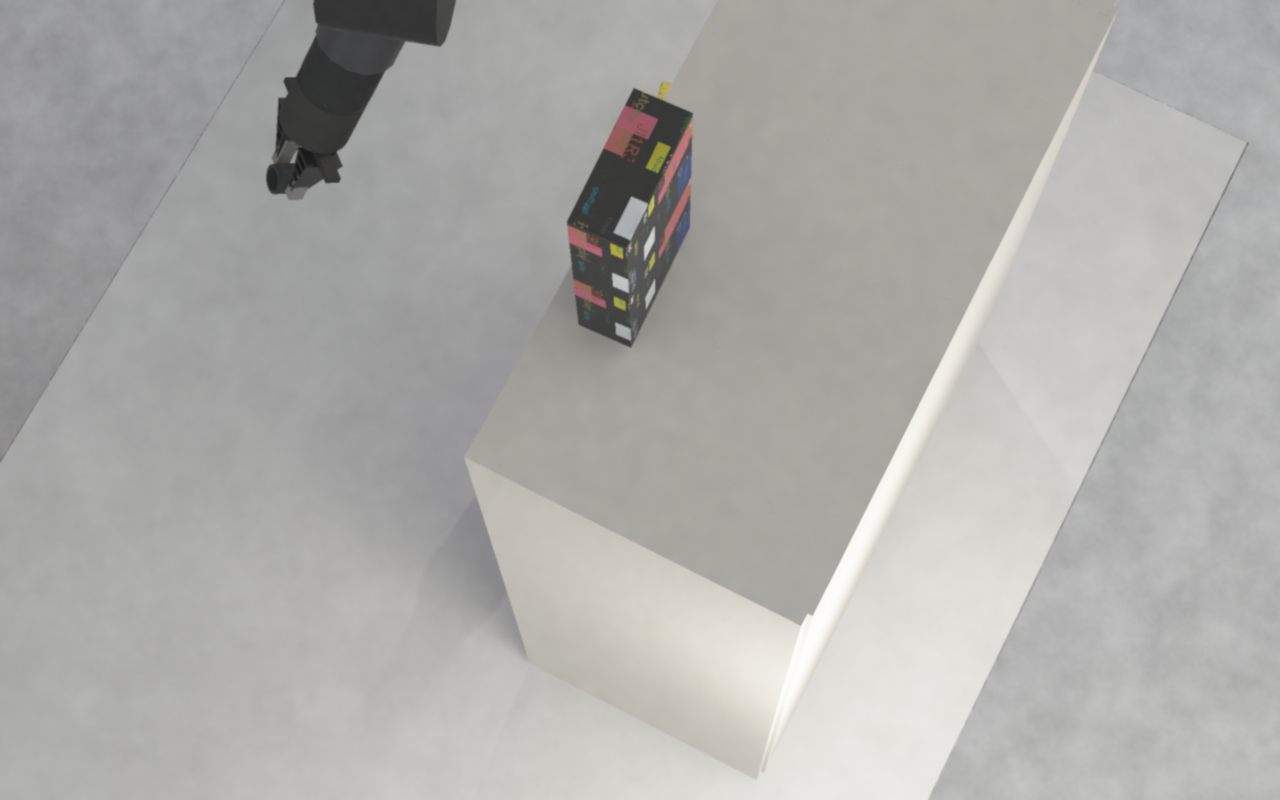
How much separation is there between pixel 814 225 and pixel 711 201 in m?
0.07

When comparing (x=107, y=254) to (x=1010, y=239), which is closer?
(x=1010, y=239)

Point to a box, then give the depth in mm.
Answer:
(631, 217), 1312 mm

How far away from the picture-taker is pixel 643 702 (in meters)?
2.05

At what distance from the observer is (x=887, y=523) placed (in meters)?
2.17

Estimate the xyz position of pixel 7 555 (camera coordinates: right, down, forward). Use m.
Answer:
(-0.590, 0.145, 2.216)

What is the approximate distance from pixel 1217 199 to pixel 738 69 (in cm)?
91.1

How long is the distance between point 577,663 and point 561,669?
85 millimetres

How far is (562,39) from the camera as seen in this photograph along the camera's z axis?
2.36 metres

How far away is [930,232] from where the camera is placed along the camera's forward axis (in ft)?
4.94

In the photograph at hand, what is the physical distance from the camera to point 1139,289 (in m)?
2.28

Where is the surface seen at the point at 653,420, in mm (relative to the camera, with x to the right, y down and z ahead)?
(8, 13, 1473)

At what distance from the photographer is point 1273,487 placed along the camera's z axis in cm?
298.7

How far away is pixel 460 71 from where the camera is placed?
7.703 feet

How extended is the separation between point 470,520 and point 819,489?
809mm

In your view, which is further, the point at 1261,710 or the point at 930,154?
the point at 1261,710

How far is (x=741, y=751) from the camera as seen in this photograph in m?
2.03

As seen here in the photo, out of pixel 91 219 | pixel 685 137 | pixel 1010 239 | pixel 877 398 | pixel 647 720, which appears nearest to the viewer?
pixel 685 137
